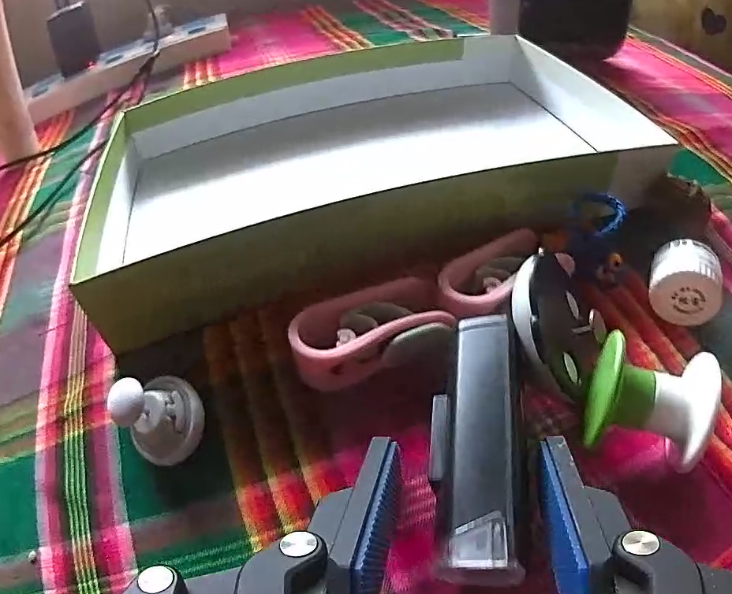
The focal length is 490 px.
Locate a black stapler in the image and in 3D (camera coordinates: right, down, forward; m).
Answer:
(479, 447), at (0.024, 0.033, 0.100)

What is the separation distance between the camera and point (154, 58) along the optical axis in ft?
1.173

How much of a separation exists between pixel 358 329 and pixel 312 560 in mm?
78

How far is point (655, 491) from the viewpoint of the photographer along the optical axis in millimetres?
109

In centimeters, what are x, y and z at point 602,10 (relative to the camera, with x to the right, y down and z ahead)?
(16.5, -22.3, 29.0)

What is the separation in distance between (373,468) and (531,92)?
0.253 m

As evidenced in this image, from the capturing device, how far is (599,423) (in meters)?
0.103

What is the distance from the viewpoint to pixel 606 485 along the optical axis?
0.372 feet

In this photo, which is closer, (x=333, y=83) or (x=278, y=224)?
(x=278, y=224)

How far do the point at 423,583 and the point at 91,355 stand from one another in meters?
0.142

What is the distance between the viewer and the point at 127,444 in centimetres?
13.8

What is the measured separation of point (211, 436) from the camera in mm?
138

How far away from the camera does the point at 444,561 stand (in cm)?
8.6

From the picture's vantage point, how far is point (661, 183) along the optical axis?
0.585 ft

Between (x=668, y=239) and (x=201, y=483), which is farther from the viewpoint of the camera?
(x=668, y=239)

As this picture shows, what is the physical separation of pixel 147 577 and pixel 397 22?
1.556 feet

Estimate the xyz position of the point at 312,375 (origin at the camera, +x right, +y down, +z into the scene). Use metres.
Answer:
(-0.016, 0.022, 0.137)

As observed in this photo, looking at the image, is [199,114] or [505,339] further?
[199,114]
